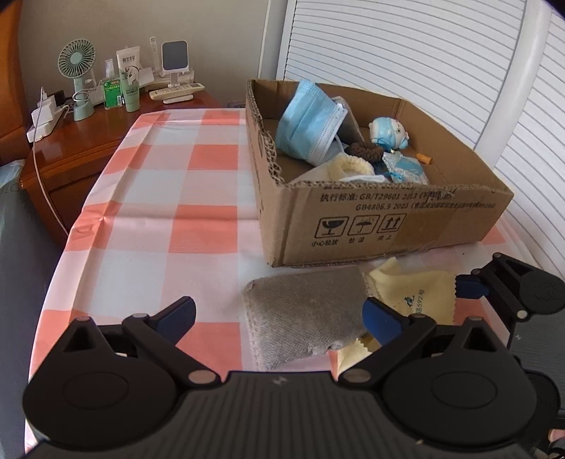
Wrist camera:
Input: closer one? the small blue plush at (388, 132) / the surface at (419, 266)
Output: surface at (419, 266)
Input: closer one? the cardboard box at (370, 225) / the white louvred door at (424, 46)
Output: cardboard box
Input: closer one? the wooden nightstand at (81, 141) / the pale yellow cloth at (420, 293)
Output: pale yellow cloth
Input: closer one? the surface at (263, 114) / the grey woven pouch at (304, 310)
Output: grey woven pouch at (304, 310)
Input: closer one? the surface at (375, 368) / the surface at (233, 179)
Output: surface at (375, 368)
